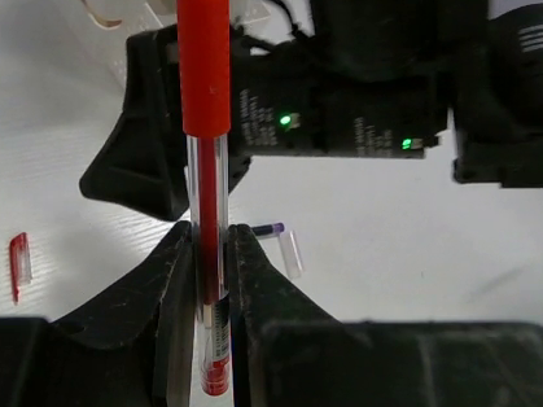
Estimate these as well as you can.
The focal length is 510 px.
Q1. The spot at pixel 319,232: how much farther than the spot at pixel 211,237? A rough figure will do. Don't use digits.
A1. Three hundred seventy-three millimetres.

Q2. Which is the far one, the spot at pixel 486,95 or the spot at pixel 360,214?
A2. The spot at pixel 360,214.

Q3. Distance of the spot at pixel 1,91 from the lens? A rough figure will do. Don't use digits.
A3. Four hundred six millimetres.

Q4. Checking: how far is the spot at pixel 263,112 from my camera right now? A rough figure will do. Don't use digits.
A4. Two hundred forty-four millimetres.

